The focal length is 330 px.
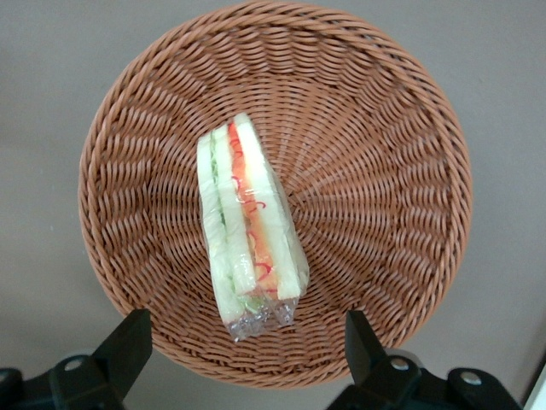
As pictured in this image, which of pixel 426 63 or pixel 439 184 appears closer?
pixel 439 184

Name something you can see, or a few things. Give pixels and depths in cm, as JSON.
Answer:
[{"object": "basket", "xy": [385, 172], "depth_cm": 27.8}]

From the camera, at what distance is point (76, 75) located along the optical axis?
0.282 m

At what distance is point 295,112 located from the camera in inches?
10.69

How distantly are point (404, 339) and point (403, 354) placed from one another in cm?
17.8

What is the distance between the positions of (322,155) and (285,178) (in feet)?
0.118

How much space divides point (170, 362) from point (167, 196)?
0.566 ft

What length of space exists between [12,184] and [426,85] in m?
0.357

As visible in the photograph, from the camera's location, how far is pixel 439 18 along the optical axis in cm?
26.8

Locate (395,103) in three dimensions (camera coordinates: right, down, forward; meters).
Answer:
(0.088, -0.078, 0.243)

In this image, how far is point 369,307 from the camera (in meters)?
0.286

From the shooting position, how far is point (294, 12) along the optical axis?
0.713ft

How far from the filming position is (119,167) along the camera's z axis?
260 mm

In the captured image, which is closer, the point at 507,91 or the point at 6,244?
the point at 507,91

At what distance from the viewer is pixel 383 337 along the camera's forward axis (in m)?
0.261

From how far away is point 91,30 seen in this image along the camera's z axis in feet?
0.901

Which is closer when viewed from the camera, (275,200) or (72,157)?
(275,200)

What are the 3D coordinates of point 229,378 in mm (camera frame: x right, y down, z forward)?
(-39, 141, 274)
